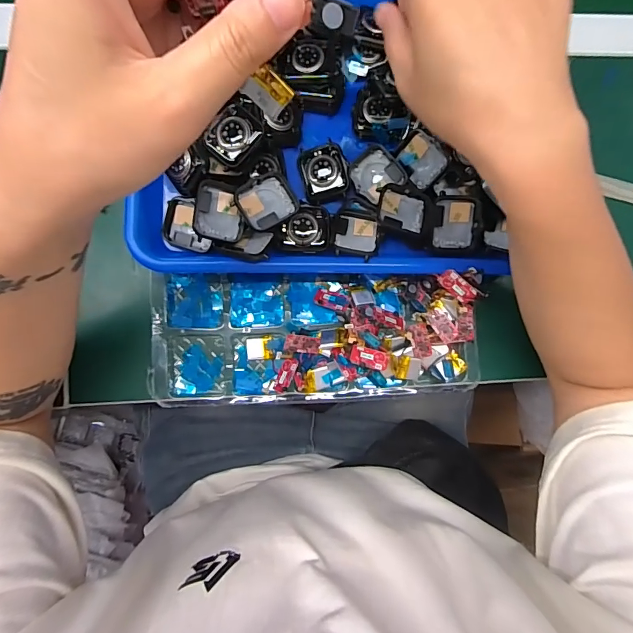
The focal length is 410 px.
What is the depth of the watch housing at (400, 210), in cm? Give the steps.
Edge pixels: (405, 185), (404, 235)
True size ≈ 4.0 cm
Size in the image = √((405 − 404)² + (235 − 185)²) = 50 px
Distance = focal length × true size ÷ size in the image = 410 × 4.0 ÷ 50 = 32.8 cm
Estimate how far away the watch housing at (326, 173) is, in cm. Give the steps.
Edge pixels: (317, 146), (331, 201)
True size ≈ 4.4 cm
Size in the image = √((331 − 317)² + (201 − 146)²) = 57 px
Distance = focal length × true size ÷ size in the image = 410 × 4.4 ÷ 57 = 31.6 cm
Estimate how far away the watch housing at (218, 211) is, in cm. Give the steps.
Edge pixels: (218, 181), (218, 240)
True size ≈ 4.3 cm
Size in the image = 240 − 181 = 59 px
Distance = focal length × true size ÷ size in the image = 410 × 4.3 ÷ 59 = 29.9 cm
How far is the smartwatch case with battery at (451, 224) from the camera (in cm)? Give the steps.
Edge pixels: (454, 196), (454, 253)
True size ≈ 4.4 cm
Size in the image = 253 − 196 = 57 px
Distance = focal length × true size ÷ size in the image = 410 × 4.4 ÷ 57 = 31.6 cm
